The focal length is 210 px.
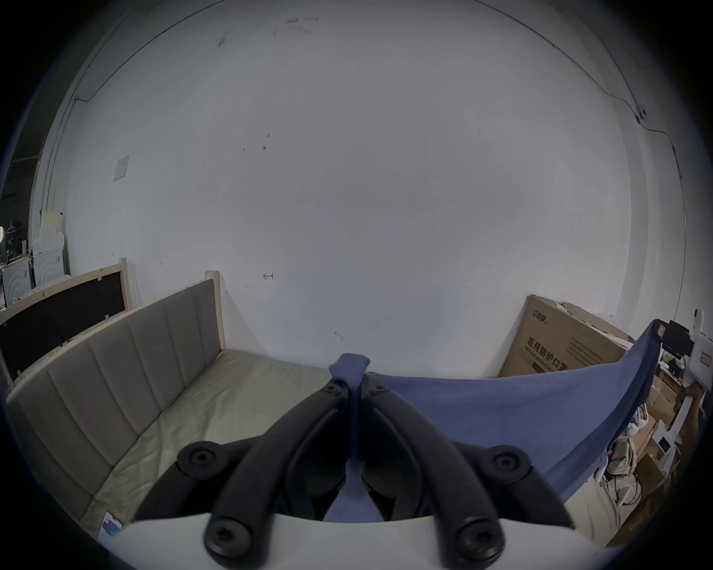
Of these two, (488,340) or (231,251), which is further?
(488,340)

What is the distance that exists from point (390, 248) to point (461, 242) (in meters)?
0.306

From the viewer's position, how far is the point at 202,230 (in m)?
0.801

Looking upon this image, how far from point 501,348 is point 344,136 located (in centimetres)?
126.9

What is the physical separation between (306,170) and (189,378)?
37.74 inches

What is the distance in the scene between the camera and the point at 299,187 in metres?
0.756

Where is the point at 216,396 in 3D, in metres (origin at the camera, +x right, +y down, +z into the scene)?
(-0.528, 0.417, 0.613)

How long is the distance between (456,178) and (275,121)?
2.621ft

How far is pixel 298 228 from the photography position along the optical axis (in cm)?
80.2

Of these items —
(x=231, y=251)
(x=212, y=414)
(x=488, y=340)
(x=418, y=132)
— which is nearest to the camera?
(x=212, y=414)

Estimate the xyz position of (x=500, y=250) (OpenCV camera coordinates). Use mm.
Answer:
(645, -159, 797)

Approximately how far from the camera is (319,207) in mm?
777

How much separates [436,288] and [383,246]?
0.288 m

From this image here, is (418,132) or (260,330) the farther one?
(260,330)

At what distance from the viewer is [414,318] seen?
88.8cm

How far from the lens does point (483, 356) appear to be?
942mm

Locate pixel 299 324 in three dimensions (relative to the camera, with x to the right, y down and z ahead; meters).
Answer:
(-0.254, 0.174, 0.909)

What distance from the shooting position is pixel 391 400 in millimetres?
80

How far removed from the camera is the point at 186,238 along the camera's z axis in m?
0.810

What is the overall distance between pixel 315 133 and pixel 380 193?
1.205 feet

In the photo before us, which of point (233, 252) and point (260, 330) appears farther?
point (260, 330)

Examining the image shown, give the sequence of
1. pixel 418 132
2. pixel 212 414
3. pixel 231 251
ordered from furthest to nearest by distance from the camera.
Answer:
1. pixel 231 251
2. pixel 418 132
3. pixel 212 414

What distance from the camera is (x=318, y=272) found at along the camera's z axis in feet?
2.776
